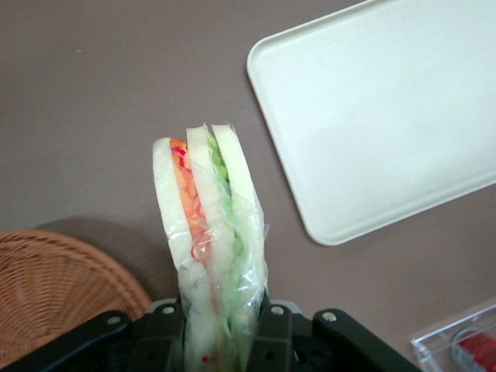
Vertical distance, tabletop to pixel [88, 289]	16 mm
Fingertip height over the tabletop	214 mm
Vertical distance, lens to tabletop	375 mm
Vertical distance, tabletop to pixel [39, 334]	16 mm
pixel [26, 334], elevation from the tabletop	16 mm
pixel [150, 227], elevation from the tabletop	0 mm
